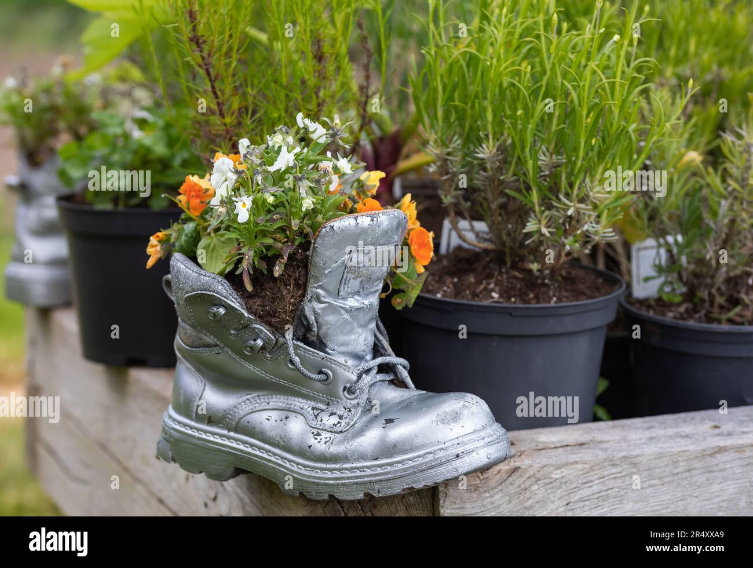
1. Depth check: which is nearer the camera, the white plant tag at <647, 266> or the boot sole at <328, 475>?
boot sole
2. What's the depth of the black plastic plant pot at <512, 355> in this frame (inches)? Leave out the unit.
41.9
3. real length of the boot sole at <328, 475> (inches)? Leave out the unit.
11.0
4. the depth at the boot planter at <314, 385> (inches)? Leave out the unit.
37.9
